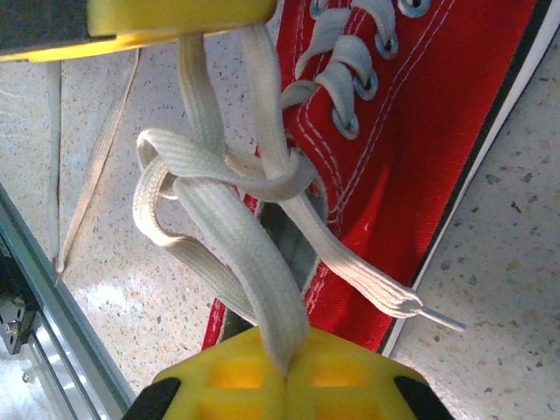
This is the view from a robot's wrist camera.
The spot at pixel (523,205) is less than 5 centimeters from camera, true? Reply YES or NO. NO
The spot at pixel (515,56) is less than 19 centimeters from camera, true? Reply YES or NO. YES
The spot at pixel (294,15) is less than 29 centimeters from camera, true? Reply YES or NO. YES
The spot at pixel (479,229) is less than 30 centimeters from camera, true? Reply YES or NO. YES
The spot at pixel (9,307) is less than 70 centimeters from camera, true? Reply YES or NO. YES
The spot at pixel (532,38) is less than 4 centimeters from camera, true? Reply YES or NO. NO
